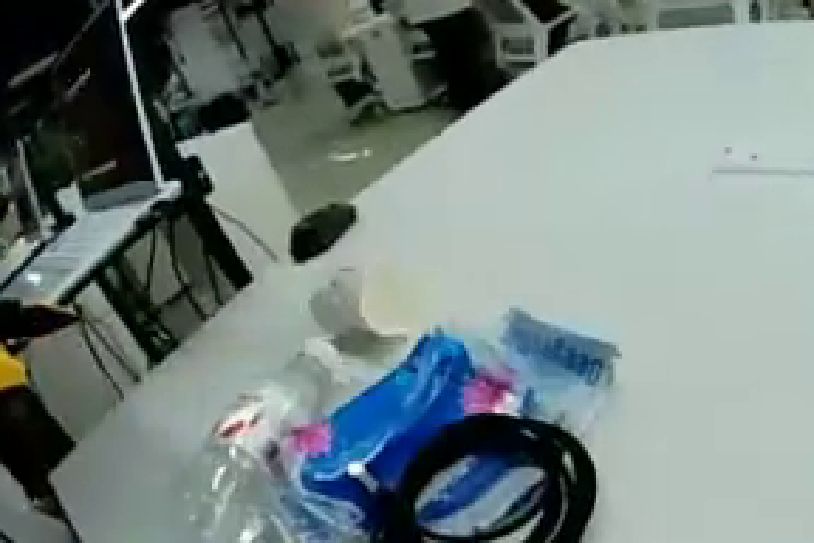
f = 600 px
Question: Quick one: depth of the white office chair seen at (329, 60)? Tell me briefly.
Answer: I'd say 4.309 m.

